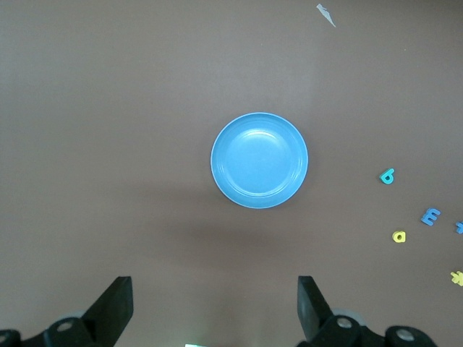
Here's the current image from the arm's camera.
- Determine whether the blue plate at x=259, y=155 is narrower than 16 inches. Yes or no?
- yes
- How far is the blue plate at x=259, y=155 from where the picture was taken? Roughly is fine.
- about 59 centimeters
